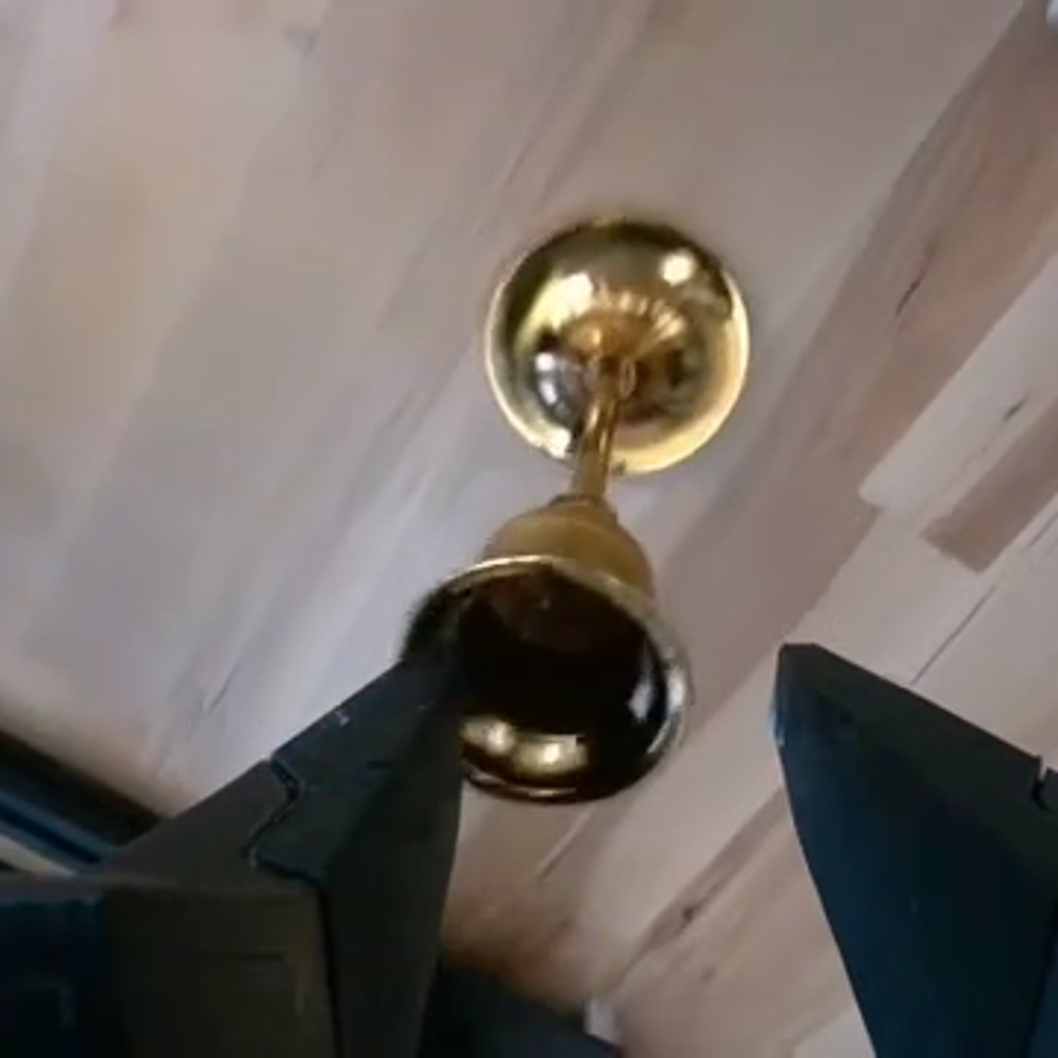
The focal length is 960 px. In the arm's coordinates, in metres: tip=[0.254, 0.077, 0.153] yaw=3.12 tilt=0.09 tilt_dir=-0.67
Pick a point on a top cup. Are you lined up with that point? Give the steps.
Top cup: pixel (545, 683)
Where the gripper would land: (622, 688)
Offset right in the image ≈ -0.010 m
Offset up in the image ≈ 0.000 m
Image right, in the arm's axes = (cos(yaw), sin(yaw)) = (cos(3.12), sin(3.12)) = (-1.000, 0.022)
Image up, in the arm's axes = (-sin(yaw), cos(yaw)) = (-0.022, -1.000)
Move = offset right × image right + offset up × image up = -0.010 × (-1.000, 0.022) + 0.000 × (-0.022, -1.000) = (0.010, 0.000) m
Goal = tip + move = (0.254, 0.077) + (0.010, 0.000) = (0.264, 0.077) m
Length of the move = √(0.010² + 0.000²) = 0.010 m
Lined up (within 0.02 m)? 0.010 < 0.02, so yes
